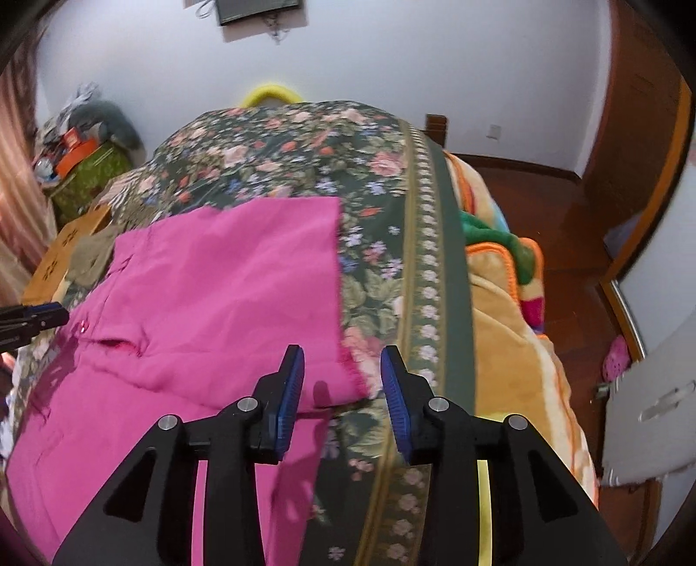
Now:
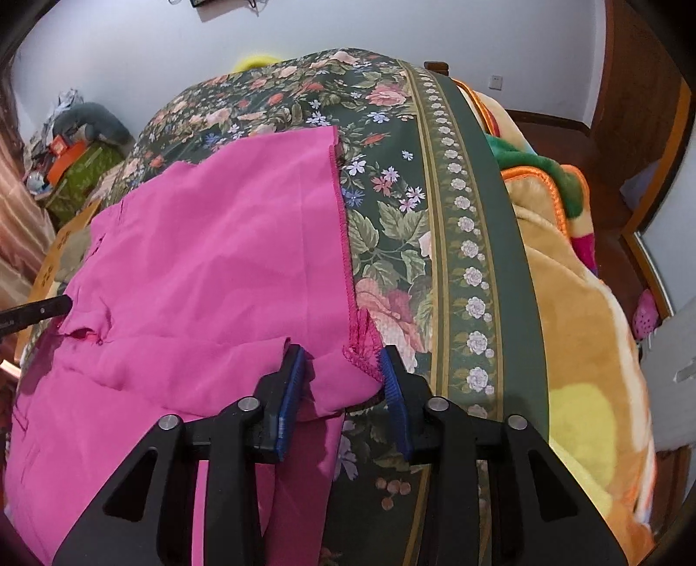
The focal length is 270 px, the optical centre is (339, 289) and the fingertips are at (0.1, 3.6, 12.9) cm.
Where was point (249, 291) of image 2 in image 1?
[267, 328]
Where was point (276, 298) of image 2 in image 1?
[286, 335]
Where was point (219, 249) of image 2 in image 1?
[243, 294]
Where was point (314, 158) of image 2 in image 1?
[321, 227]
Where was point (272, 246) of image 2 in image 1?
[285, 296]
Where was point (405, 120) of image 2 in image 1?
[397, 196]
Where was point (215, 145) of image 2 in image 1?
[238, 193]
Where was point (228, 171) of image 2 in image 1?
[250, 225]
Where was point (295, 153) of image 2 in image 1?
[306, 220]
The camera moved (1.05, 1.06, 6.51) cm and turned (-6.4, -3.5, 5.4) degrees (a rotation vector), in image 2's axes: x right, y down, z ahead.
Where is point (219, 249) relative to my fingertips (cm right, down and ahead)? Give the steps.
Match in image 1: (243, 294)
Lens distortion: too large to triangulate
Depth by eye ≈ 15.7 cm
Right of the camera ≈ -7.6 cm
Down from the camera ≈ -2.5 cm
From the fingertips = (right, down, depth) - fingertips = (-7.6, -2.5, 15.7) - (0.1, 3.6, 12.9) = (-7.7, -6.1, 2.8) cm
Is that point where the fingertips would close? no
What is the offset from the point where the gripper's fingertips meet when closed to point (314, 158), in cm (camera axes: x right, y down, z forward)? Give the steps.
Match in image 1: (321, 227)
Lens distortion: too large to triangulate
Depth by eye ≈ 18.3 cm
Right of the camera ≈ -1.8 cm
Down from the camera ≈ -9.7 cm
From the fingertips = (right, down, depth) - fingertips = (-1.8, -9.7, 18.3) - (0.1, 3.6, 12.9) = (-1.9, -13.3, 5.4) cm
Is that point where the fingertips would close? no
